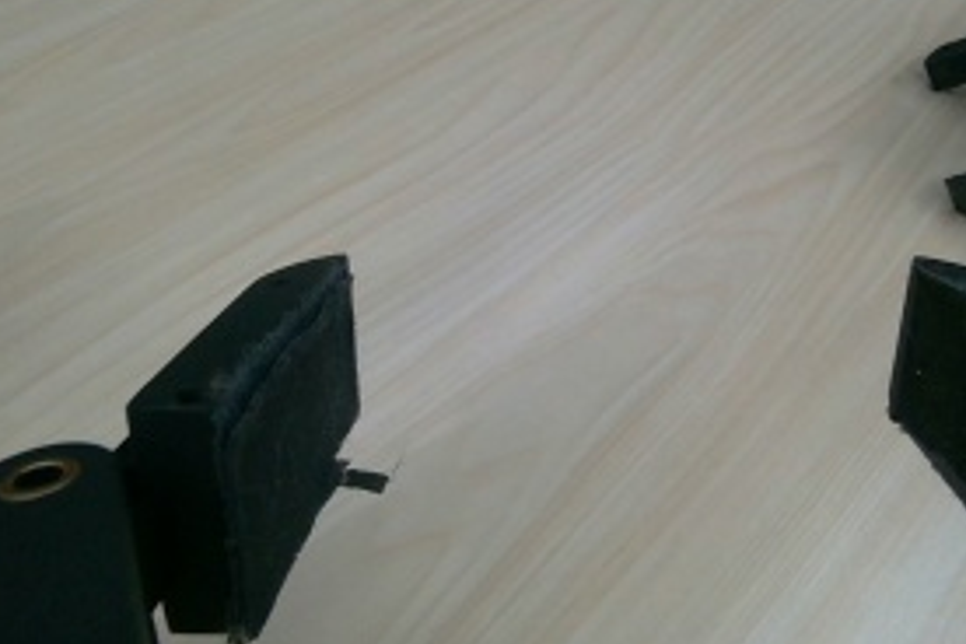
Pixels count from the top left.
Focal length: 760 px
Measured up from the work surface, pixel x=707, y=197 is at 0.0 inches.
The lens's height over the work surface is 10.1 inches.
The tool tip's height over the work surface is 6.3 inches.
